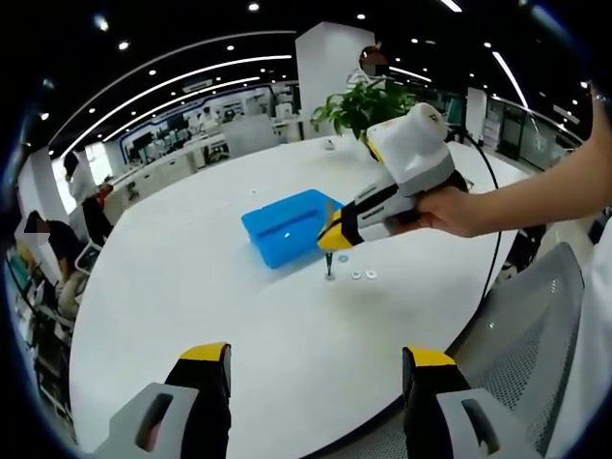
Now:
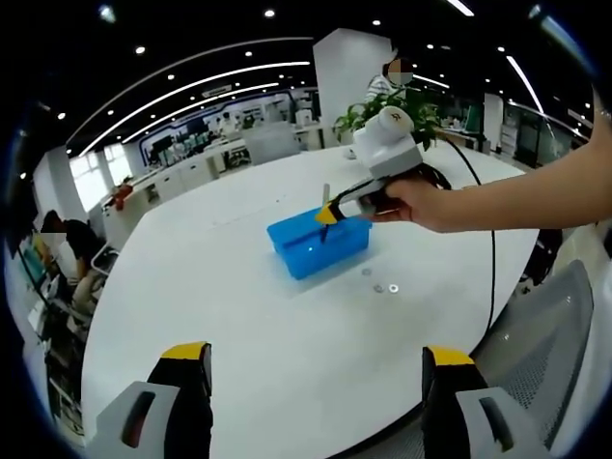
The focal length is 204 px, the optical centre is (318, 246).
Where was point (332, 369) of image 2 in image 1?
[310, 359]
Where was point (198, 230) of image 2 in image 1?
[175, 224]
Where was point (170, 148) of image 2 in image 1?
[150, 145]
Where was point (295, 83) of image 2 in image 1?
[277, 77]
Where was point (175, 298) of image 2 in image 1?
[152, 293]
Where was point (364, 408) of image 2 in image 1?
[345, 399]
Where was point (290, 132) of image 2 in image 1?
[269, 126]
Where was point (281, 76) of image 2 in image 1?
[262, 70]
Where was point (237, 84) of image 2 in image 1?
[218, 79]
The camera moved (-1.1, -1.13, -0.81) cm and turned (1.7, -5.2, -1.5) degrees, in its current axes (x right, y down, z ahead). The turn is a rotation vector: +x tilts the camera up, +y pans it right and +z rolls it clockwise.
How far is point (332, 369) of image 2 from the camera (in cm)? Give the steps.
Same point in image 1: (310, 359)
Lens distortion: too large to triangulate
Depth ≈ 21.5 cm
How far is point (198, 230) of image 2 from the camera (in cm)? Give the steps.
Same point in image 1: (175, 224)
Lens distortion: too large to triangulate
Depth ≈ 53.6 cm
